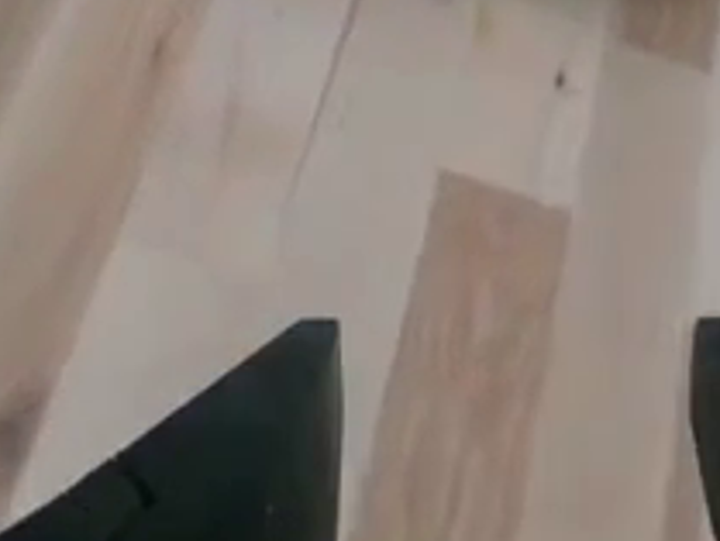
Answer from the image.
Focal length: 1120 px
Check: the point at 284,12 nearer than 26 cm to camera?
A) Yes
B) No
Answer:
B
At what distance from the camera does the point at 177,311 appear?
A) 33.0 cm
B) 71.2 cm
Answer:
A
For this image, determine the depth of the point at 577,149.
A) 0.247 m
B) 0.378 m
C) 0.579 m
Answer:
B
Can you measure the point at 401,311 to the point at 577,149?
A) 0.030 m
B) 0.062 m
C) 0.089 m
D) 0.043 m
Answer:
C
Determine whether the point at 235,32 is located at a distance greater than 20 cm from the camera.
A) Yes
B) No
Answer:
A
